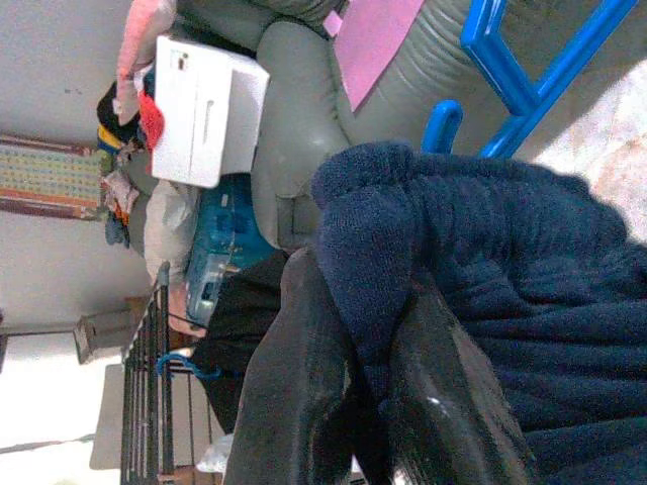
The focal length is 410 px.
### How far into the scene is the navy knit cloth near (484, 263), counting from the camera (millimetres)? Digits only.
96

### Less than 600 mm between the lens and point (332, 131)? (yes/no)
no

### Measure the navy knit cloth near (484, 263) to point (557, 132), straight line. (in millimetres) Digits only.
1013

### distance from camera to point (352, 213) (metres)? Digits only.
0.067

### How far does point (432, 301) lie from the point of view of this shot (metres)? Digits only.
0.069

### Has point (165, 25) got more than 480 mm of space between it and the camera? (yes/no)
yes

